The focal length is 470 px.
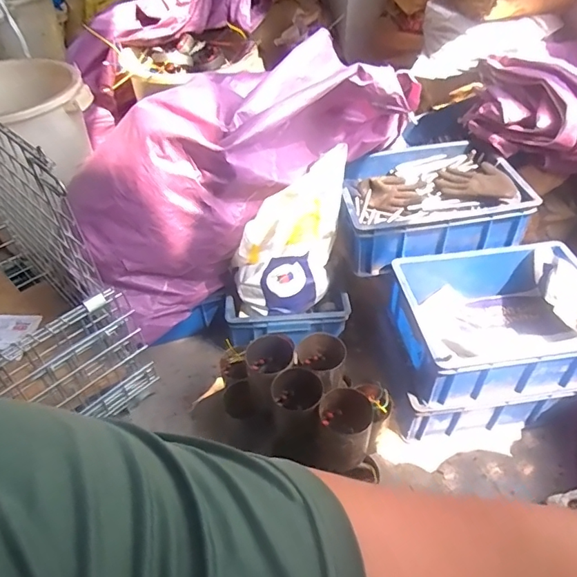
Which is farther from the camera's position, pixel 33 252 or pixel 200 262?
pixel 33 252

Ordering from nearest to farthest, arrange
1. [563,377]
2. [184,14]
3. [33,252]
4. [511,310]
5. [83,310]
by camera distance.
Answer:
[83,310] → [563,377] → [511,310] → [33,252] → [184,14]

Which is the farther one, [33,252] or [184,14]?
[184,14]

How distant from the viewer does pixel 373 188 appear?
3.740 feet

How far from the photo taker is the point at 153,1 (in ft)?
4.726

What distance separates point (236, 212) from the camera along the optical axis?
93.6 centimetres

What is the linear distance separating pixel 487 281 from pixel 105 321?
84.5cm

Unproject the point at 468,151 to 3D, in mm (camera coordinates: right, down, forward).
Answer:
(445, -339, 1172)

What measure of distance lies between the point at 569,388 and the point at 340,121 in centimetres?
74.2

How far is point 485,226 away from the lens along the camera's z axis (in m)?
1.011

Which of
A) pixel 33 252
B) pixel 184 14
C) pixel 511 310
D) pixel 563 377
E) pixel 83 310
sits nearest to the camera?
pixel 83 310

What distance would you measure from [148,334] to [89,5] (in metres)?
2.035

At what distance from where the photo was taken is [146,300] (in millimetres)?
1040

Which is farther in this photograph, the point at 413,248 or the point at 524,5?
the point at 524,5

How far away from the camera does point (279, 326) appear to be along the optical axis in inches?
43.49

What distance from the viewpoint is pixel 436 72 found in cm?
134.7

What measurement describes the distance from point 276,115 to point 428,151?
49.6cm

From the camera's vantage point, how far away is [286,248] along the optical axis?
3.397 ft

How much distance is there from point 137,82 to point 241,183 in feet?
2.124

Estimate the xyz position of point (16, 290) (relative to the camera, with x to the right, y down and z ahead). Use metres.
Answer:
(-0.702, 0.006, 1.220)

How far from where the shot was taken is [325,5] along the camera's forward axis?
1.785 m

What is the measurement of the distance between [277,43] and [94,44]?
2.000 ft

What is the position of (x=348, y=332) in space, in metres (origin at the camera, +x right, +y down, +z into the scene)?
(0.153, 0.112, 1.210)
